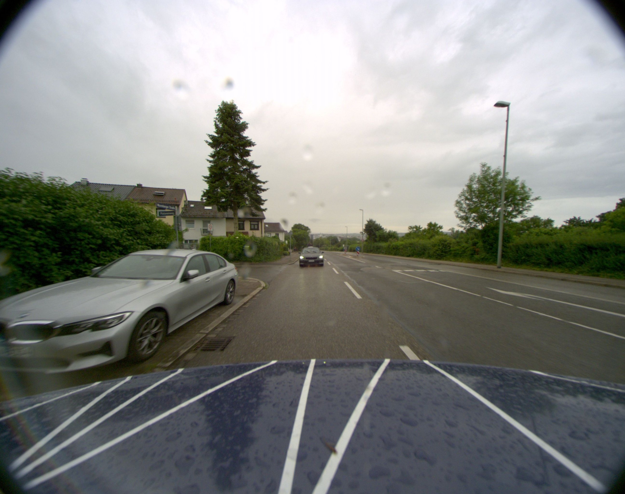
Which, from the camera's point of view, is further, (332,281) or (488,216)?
(488,216)

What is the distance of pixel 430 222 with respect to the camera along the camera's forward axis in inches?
1612

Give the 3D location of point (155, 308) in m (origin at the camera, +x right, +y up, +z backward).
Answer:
(-2.29, -0.85, -3.18)

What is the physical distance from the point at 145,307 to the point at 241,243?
624 inches

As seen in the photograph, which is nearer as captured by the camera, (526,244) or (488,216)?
(526,244)

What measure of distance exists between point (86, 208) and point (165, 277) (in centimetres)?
466

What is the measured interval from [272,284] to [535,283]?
11570mm

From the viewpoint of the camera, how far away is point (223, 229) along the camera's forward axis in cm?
3288

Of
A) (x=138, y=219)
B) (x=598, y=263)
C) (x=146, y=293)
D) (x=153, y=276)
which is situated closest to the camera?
(x=146, y=293)

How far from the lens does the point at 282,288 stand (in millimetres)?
8992

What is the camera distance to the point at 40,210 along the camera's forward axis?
5.85m

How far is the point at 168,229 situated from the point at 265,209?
16.9m

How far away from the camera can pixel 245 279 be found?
11092mm

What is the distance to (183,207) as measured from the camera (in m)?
33.8

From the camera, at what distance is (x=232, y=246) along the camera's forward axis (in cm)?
1815

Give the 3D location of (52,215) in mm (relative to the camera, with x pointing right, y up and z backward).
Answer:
(-7370, 958, -6191)

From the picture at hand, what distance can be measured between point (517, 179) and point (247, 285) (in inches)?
777

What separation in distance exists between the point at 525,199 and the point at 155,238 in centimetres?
2195

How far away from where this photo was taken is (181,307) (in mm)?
3728

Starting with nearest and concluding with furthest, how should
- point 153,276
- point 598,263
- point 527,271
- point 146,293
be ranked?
point 146,293, point 153,276, point 598,263, point 527,271

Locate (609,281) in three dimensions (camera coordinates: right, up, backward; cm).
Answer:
(1314, -140, -974)

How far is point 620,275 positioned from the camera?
9.63 meters

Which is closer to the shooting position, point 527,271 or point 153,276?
point 153,276
